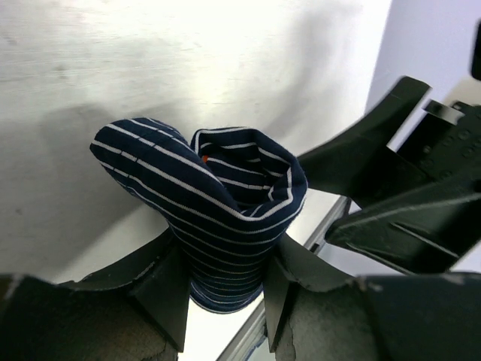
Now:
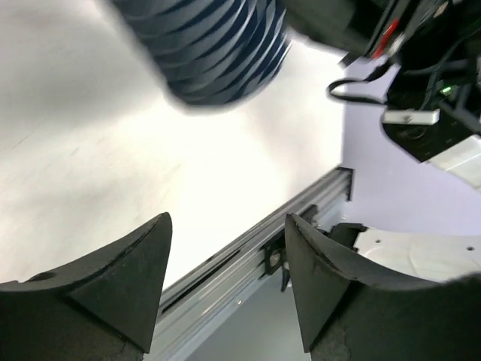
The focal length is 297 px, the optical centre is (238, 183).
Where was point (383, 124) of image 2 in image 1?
moved
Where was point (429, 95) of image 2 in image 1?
moved
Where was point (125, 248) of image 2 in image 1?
on the gripper
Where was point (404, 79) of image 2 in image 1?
moved
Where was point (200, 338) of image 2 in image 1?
out of view
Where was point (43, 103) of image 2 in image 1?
out of view
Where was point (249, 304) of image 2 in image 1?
out of view
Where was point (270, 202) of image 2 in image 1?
hidden
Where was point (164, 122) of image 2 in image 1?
hidden
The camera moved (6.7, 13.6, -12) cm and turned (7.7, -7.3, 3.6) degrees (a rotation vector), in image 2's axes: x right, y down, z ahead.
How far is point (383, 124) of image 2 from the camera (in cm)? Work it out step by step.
Same point in image 1: it moved, so can't triangulate
Estimated depth ≈ 26.0 cm
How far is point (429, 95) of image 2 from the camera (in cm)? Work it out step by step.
Same point in image 1: it moved, so can't triangulate
Estimated depth ≈ 22.9 cm
